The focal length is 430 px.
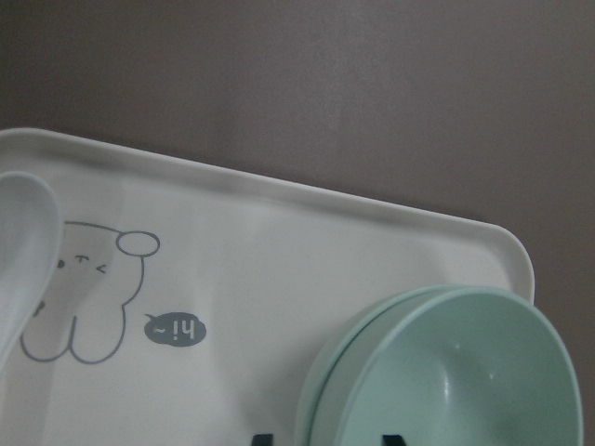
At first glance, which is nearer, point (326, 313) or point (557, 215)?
point (326, 313)

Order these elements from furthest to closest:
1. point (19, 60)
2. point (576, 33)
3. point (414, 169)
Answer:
point (576, 33), point (414, 169), point (19, 60)

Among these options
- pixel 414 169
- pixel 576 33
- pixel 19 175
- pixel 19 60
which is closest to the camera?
pixel 19 175

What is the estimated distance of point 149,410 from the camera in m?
0.199

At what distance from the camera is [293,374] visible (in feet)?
0.726

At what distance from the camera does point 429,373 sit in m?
0.206

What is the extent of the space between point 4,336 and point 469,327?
0.650ft

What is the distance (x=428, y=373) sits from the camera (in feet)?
0.677

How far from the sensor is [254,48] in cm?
23.1

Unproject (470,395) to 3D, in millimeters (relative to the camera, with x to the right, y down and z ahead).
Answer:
(83, 82, 208)

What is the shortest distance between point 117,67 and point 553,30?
0.290 meters

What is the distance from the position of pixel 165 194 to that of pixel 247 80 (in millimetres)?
75

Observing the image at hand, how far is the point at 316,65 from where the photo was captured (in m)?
0.242

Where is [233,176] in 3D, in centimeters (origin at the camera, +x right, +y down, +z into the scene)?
(-3.2, -2.5, 21.5)

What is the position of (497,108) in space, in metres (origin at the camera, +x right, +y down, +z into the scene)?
(0.130, -0.076, 0.281)

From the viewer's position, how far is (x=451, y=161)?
0.872 ft

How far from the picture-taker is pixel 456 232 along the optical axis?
0.257m

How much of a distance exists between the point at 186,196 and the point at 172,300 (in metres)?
0.051

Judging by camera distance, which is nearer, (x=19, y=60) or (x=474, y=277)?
(x=19, y=60)

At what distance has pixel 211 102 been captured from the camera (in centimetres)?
22.2

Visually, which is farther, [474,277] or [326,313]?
[474,277]

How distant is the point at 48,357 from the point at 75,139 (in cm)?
9.6

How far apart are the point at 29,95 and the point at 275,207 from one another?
0.125m
